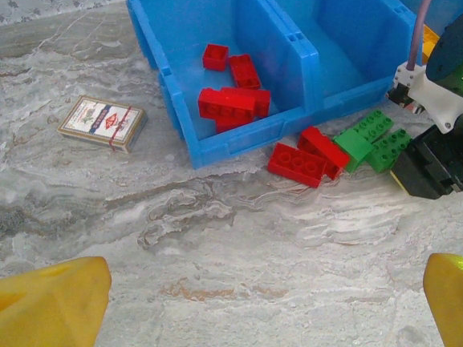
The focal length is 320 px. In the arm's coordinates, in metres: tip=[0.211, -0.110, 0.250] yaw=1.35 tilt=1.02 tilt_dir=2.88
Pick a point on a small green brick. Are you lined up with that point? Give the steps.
Small green brick: at (387, 150)
Spot straight below the gripper: (247, 331)
Offset right in the picture ≈ 0.166 m
Offset up in the picture ≈ 0.195 m
Picture right, in the arm's axes = (cos(yaw), sin(yaw)) = (cos(1.35), sin(1.35)) = (0.219, 0.976)
Picture up, in the arm's axes = (-sin(yaw), cos(yaw)) = (-0.976, 0.219)
Move = offset right · picture right + offset up · picture up = 0.166 · (0.219, 0.976) + 0.195 · (-0.976, 0.219) = (-0.154, 0.205) m
Goal = tip + move = (0.211, -0.110) + (-0.154, 0.205) = (0.057, 0.095) m
Length of the move = √((-0.154)² + 0.205²) = 0.256 m
Lined up (within 0.02 m)? 0.256 ≥ 0.02, so no
